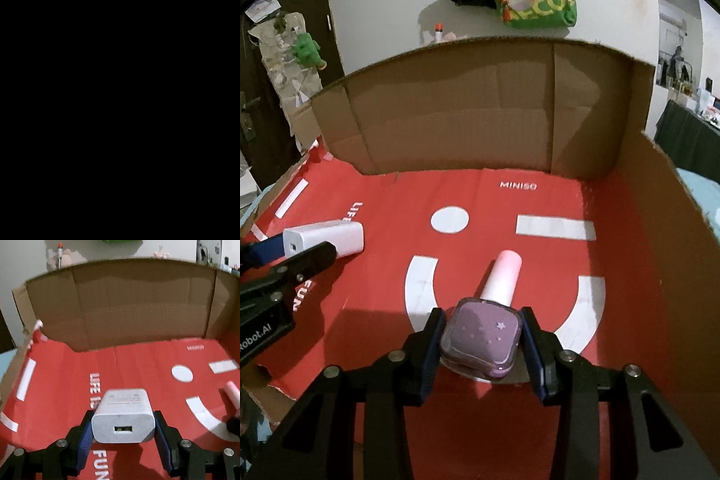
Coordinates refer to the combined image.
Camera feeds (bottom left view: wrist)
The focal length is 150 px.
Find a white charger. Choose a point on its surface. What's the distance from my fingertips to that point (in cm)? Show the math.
Where the fingertips would meet: pixel (122, 415), depth ≈ 13.1 cm
White charger: pixel (123, 414), depth ≈ 9.9 cm
Forward = object depth - fingertip depth = 9.9 - 13.1 = -3.2 cm
Right of the fingertips ≈ 0.0 cm
Down from the fingertips ≈ -0.9 cm
Straight-line distance = √(forward² + right² + down²) = √((-3.2)² + 0.0² + (-0.9)²) = 3.3 cm
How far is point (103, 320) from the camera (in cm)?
20.3
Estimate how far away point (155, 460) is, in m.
0.119
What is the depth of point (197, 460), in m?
0.060
